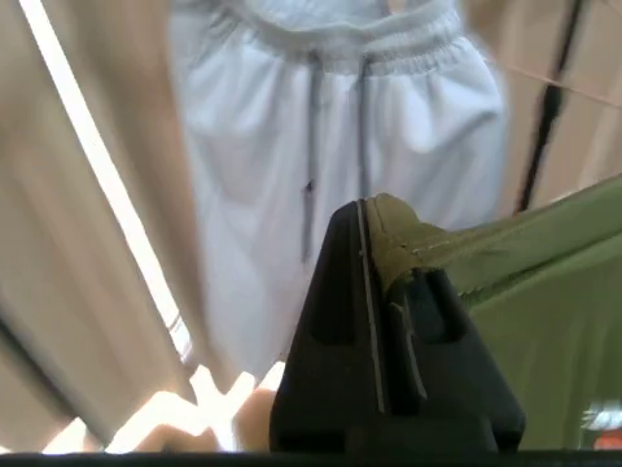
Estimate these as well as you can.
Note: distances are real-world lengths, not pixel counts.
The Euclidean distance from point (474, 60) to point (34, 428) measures 119 cm.
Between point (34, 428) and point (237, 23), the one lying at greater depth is point (34, 428).
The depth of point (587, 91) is 100 cm.
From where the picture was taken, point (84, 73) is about 61 cm away.
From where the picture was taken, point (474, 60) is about 30 cm away.
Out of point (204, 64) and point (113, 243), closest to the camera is point (204, 64).
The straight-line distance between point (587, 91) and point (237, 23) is 96 cm.
